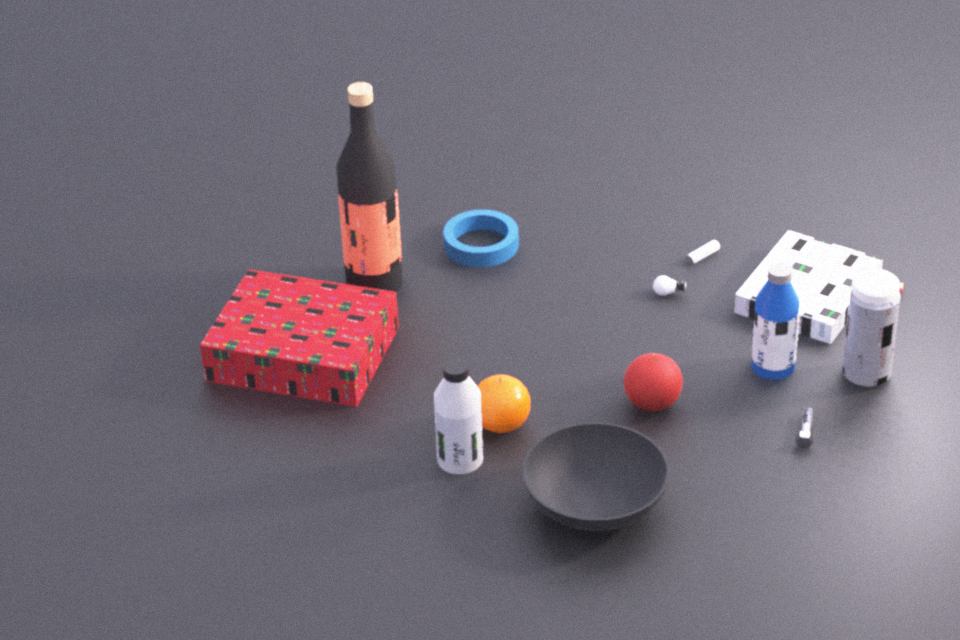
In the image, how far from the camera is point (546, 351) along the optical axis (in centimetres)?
267.6

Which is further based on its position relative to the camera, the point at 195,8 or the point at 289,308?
the point at 195,8

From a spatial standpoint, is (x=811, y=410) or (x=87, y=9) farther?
(x=87, y=9)

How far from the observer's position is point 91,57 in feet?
10.828

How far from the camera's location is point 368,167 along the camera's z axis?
265.8cm

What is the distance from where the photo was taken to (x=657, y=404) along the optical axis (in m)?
2.545

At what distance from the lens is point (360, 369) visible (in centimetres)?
259.0

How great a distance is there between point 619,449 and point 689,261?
1.372ft

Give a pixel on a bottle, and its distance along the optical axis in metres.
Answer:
(368,201), 2.680 metres

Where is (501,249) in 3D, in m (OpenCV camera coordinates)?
(0.029, -0.095, 2.818)

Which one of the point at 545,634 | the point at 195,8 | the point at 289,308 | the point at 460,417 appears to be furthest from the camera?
the point at 195,8

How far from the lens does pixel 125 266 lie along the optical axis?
2.851m

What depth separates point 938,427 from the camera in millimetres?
2537

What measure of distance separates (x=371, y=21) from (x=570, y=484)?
45.47 inches

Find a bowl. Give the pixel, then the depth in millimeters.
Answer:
(595,475), 2479 millimeters

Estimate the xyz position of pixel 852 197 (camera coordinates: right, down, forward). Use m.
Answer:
(0.520, -0.171, 2.931)

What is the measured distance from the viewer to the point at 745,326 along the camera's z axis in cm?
270.5

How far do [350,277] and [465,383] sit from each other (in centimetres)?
39.2

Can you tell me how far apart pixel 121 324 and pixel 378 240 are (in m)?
0.356
